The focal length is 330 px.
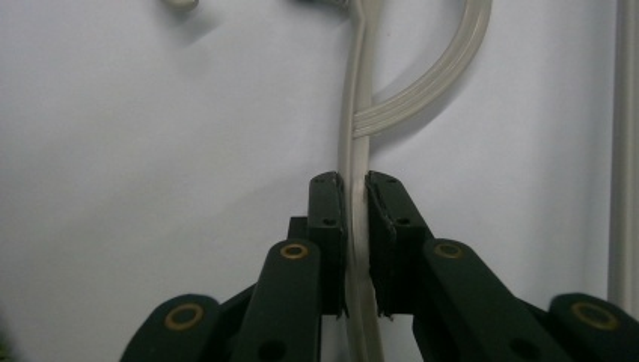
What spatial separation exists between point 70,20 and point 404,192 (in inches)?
5.79

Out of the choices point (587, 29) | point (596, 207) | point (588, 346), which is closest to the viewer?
point (588, 346)

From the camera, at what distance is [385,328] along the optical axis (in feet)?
0.28

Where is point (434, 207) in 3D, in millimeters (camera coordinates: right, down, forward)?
(40, 9, 115)

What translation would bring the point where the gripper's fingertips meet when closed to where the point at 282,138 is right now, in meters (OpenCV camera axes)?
(-0.023, -0.023, 0.007)

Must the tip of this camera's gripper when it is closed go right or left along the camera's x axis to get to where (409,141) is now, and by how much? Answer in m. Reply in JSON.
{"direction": "right", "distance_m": 0.021}

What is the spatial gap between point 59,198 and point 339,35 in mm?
115

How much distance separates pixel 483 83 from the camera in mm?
124

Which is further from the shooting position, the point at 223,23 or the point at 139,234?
the point at 223,23

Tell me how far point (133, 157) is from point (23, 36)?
2.76 inches

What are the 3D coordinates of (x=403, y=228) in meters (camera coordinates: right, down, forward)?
(0.019, 0.011, 0.074)

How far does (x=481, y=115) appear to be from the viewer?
0.12 metres

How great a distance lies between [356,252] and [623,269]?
75 millimetres

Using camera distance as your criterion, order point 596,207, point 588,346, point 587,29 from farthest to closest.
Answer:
point 587,29 > point 596,207 > point 588,346

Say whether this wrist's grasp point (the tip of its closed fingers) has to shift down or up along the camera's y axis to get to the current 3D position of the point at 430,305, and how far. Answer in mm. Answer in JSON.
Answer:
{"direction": "down", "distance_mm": 19}

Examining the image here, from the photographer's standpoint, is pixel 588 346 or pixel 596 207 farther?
pixel 596 207

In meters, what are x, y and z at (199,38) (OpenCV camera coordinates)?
(-0.048, -0.057, 0.130)

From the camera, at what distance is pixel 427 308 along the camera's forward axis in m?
0.07

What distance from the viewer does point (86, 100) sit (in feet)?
0.40

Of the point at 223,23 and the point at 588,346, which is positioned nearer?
the point at 588,346

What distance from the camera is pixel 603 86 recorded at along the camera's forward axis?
11.1cm

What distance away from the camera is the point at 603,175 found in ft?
0.33

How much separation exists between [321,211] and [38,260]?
0.10m

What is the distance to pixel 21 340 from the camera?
3.94 inches

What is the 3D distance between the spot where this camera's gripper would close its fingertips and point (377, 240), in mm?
31

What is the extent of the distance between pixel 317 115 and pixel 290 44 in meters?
0.03

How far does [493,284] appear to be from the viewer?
0.06 metres
